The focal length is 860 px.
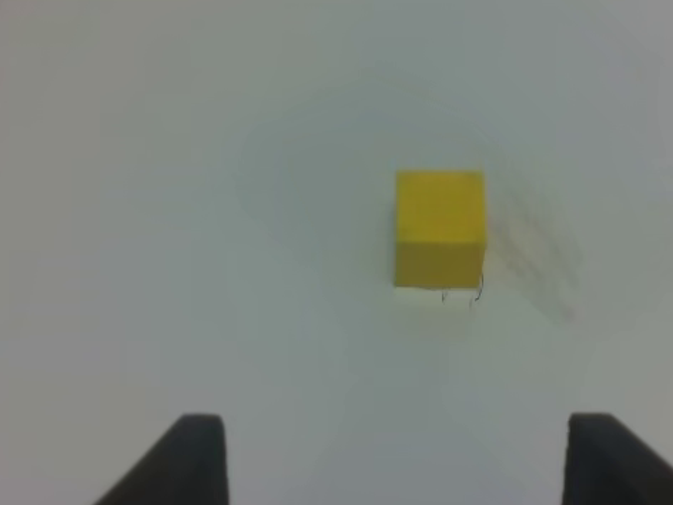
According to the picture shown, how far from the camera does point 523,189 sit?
0.429 m

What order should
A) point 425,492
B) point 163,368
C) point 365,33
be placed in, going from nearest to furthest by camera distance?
1. point 425,492
2. point 163,368
3. point 365,33

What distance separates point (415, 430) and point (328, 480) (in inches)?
1.62

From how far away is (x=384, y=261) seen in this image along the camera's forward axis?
409 mm

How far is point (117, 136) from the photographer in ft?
1.499

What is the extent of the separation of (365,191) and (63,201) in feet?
0.488

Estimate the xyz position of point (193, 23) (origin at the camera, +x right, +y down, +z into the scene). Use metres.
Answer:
(-0.082, -0.132, 0.501)

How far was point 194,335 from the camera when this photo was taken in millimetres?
392

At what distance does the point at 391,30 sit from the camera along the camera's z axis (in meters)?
0.493

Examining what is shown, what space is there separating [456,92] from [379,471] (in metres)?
0.213

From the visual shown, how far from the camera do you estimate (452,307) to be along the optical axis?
39.4 centimetres

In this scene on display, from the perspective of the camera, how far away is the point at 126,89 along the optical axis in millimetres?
475

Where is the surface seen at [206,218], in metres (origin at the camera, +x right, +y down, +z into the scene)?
(-0.064, -0.016, 0.426)

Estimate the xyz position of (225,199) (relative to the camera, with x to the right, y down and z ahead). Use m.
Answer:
(-0.055, -0.027, 0.432)

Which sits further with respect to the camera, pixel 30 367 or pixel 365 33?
pixel 365 33

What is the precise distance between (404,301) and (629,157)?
144 millimetres

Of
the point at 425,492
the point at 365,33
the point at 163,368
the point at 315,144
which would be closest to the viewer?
the point at 425,492

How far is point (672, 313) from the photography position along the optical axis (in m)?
0.388

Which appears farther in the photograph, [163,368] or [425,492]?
[163,368]

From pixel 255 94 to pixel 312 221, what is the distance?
0.090m

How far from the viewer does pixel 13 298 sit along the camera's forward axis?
0.406 meters

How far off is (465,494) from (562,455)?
1.67 inches

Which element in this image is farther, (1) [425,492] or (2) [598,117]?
(2) [598,117]
